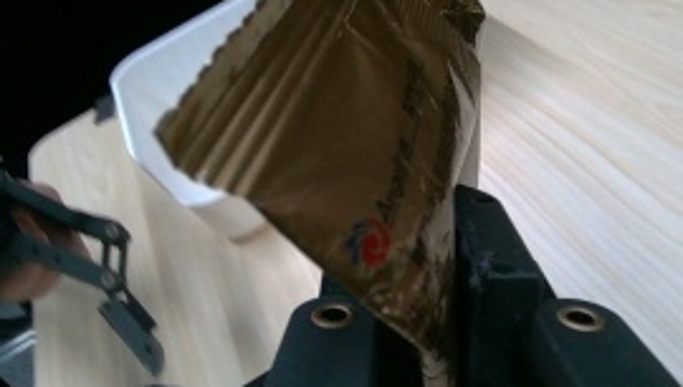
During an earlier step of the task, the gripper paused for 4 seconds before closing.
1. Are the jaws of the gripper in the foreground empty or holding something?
The jaws are holding something.
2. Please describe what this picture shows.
A black gripper holds a shiny brown packet above a light wooden surface, with a white container behind it and part of another black mechanical device at the left.
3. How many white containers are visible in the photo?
There is one white container visible.
4. what is distance of the tray at <147, 84> to the camera
(Unit: cm) Leave out the unit.
41.7
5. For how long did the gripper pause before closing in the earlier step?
The gripper paused for 4 seconds.
